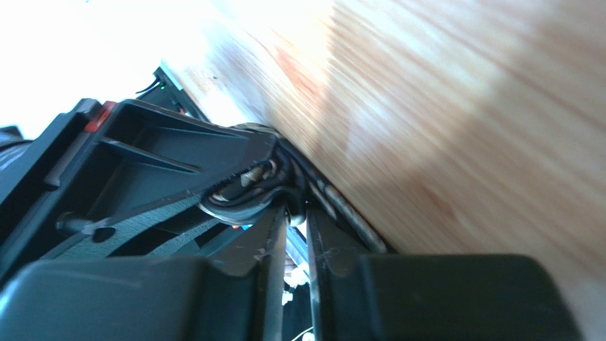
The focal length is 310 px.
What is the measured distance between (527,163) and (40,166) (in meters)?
0.171

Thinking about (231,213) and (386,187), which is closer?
(386,187)

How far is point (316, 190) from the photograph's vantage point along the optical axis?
13.5 centimetres

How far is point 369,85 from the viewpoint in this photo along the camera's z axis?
0.061 m

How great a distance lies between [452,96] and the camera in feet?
0.149

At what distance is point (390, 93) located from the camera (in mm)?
57

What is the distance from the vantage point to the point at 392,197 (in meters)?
0.085

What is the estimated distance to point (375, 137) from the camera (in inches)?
2.86

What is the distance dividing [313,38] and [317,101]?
21 mm

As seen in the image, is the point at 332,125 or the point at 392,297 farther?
the point at 332,125

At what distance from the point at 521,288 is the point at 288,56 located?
73mm

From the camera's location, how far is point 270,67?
0.329 feet

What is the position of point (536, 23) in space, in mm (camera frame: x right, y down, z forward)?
(24, -15, 31)

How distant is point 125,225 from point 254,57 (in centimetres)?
8.9

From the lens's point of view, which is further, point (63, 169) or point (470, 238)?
point (63, 169)

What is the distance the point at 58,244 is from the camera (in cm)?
12.8

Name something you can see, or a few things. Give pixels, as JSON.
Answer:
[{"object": "tie", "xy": [242, 195]}]

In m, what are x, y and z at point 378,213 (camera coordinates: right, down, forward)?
(0.027, 0.015, 0.103)
